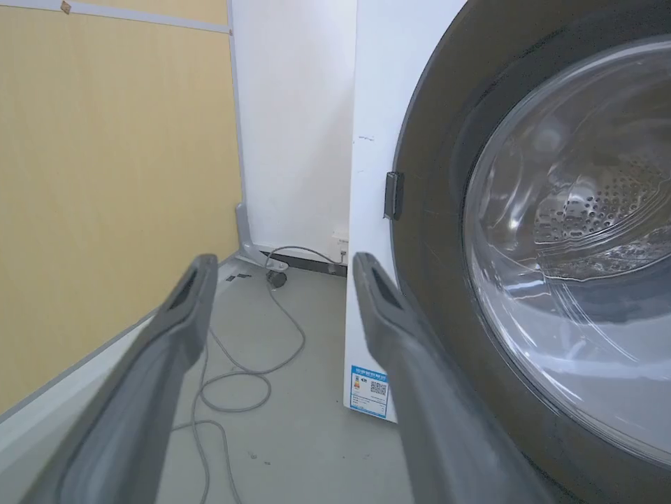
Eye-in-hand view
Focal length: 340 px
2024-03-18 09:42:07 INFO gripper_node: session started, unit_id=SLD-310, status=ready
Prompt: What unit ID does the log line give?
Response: The unit ID in the log line is SLD-310.

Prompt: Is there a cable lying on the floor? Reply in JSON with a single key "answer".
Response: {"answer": "yes"}

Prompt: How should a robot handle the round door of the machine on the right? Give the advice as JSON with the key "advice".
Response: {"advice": "Move the door slowly along its hinge arc, and avoid knocking or pressing hard on the clear window."}

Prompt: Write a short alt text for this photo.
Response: Two gripper fingers reach towards a white front-loading machine with a round clear door, beside a wood-toned panel.

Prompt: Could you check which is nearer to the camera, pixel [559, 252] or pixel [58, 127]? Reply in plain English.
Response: Pixel [559, 252] is in front.

